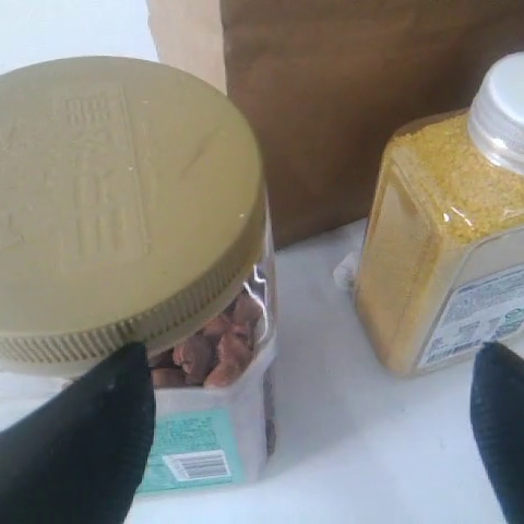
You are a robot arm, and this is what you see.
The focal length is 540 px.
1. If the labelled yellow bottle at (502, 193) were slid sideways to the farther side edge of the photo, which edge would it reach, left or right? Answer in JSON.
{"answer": "left"}
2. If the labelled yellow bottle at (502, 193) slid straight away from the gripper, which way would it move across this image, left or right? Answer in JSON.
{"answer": "right"}
